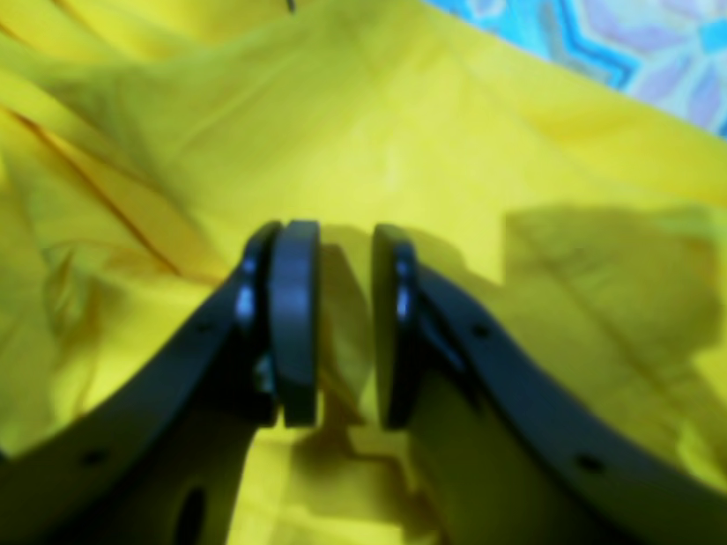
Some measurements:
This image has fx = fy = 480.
Distance between pixel (433, 47) and the pale yellow-orange cloth T-shirt near (389, 142) please
(in m)
If something is missing from the image, reply missing. -> The distance separating pixel (433, 47) and the pale yellow-orange cloth T-shirt near (389, 142) is roughly 0.031 m.
